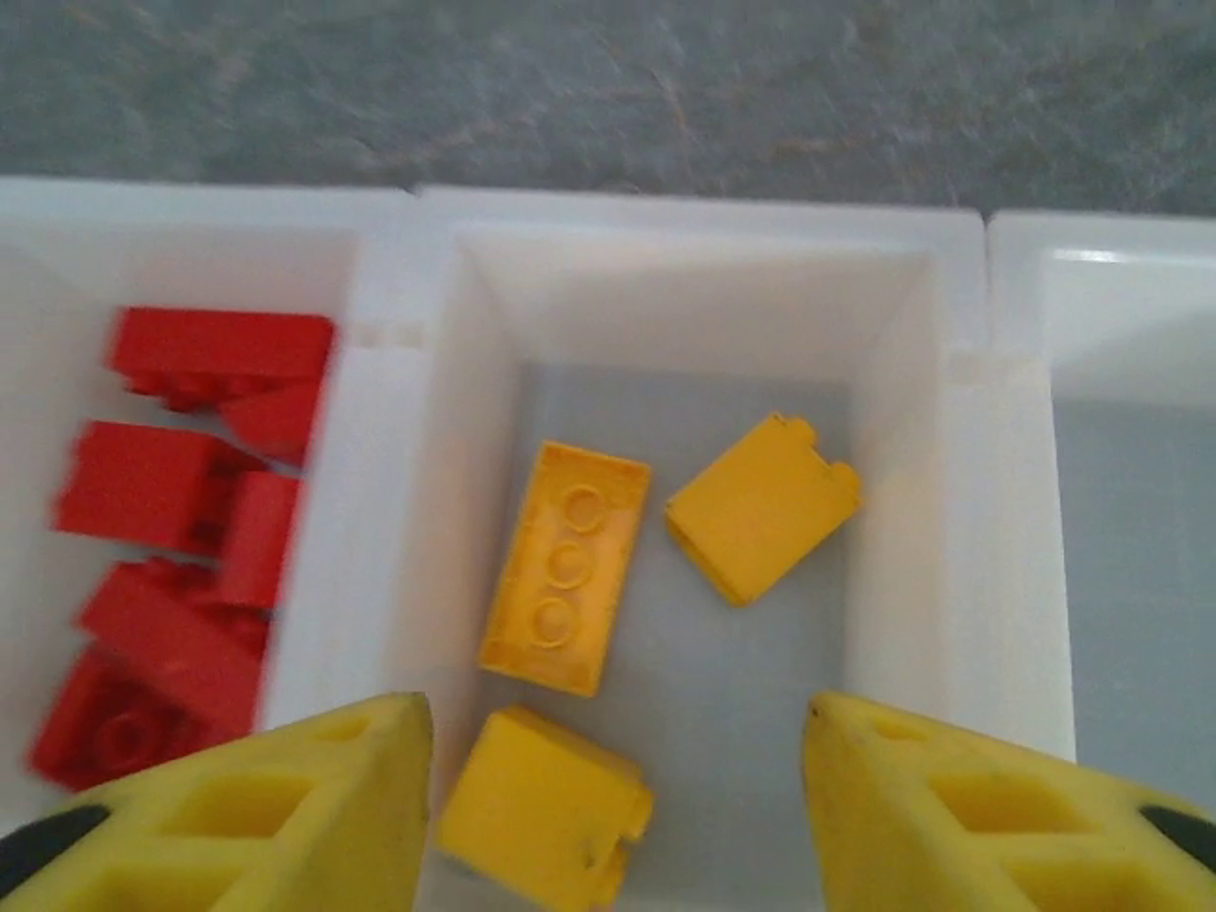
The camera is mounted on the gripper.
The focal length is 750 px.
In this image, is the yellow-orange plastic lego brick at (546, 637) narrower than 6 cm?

yep

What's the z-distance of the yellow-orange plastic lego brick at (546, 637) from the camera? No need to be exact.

19 cm

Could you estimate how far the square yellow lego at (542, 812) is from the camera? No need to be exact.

17 cm

